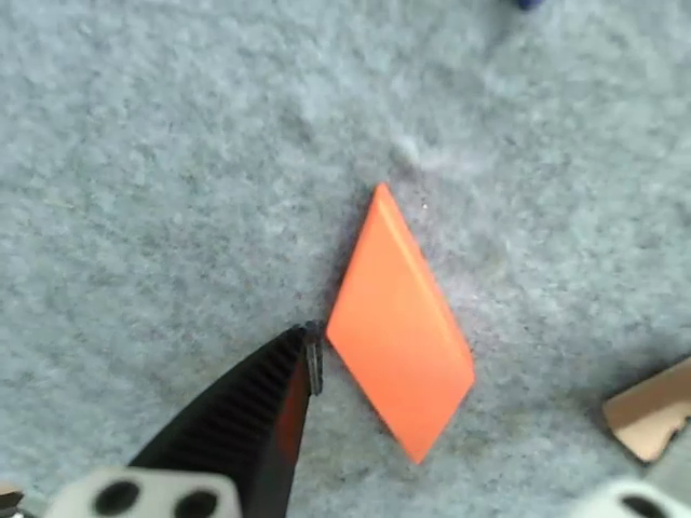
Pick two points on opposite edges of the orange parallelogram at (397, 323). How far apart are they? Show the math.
True size ≈ 2.6 cm
Opposite edges: (339, 354), (445, 299)
Apparent size = sqrt((445 - 339)^2 + (354 - 299)^2) = 119 px
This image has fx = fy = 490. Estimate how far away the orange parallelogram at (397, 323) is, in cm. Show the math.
Depth = focal length * true size / apparent size = 490 * 2.6 / 119 = 10.7 cm
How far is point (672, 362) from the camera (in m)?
0.111
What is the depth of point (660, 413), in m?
0.107
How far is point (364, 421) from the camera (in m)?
0.131
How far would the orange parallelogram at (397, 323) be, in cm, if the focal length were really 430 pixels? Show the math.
Depth = focal length * true size / apparent size = 430 * 2.6 / 119 = 9.4 cm
